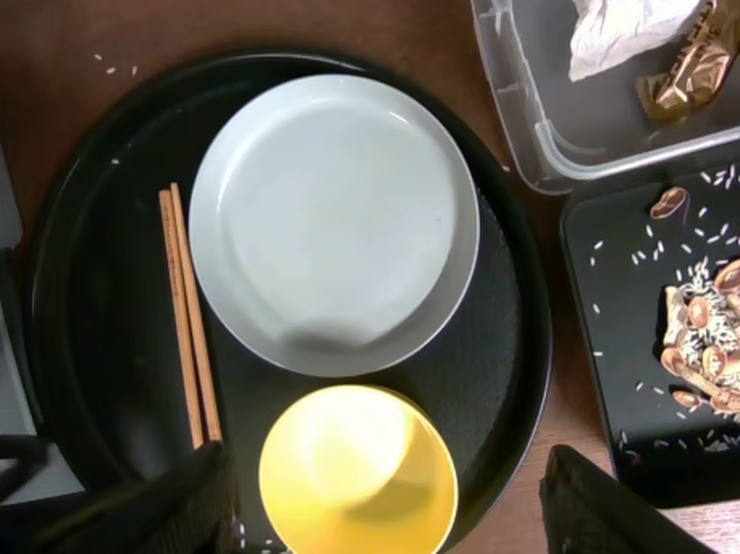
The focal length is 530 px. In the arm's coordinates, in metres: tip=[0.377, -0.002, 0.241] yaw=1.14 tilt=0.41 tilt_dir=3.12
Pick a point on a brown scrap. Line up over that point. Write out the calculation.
Brown scrap: at (674, 197)
Where the gripper would land: (449, 318)
Error right in the image ~ 0.129 m
Error up in the image ~ 0.072 m
Image right, in the arm's axes = (cos(yaw), sin(yaw)) = (cos(1.14), sin(1.14)) = (0.418, 0.909)
Image up, in the arm's axes = (-sin(yaw), cos(yaw)) = (-0.909, 0.418)
Move = error right * image right + error up * image up = 0.129 * (0.418, 0.909) + 0.072 * (-0.909, 0.418) = (-0.012, 0.147) m
Goal = tip + move = (0.377, -0.002) + (-0.012, 0.147) = (0.365, 0.145) m
Distance to move = sqrt((-0.012)**2 + 0.147**2) = 0.147 m
Lined up already (within 0.02 m)? 0.147 >= 0.02, so no
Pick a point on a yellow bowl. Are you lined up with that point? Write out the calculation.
Yellow bowl: at (359, 478)
Where the gripper would land: (449, 318)
Error right in the image ~ -0.059 m
Error up in the image ~ -0.113 m
Image right, in the arm's axes = (cos(yaw), sin(yaw)) = (cos(1.14), sin(1.14)) = (0.418, 0.909)
Image up, in the arm's axes = (-sin(yaw), cos(yaw)) = (-0.909, 0.418)
Move = error right * image right + error up * image up = -0.059 * (0.418, 0.909) + (-0.113) * (-0.909, 0.418) = (0.078, -0.101) m
Goal = tip + move = (0.377, -0.002) + (0.078, -0.101) = (0.455, -0.103) m
Distance to move = sqrt(0.078**2 + (-0.101)**2) = 0.128 m
Lined up (within 0.02 m)? 0.128 >= 0.02, so no
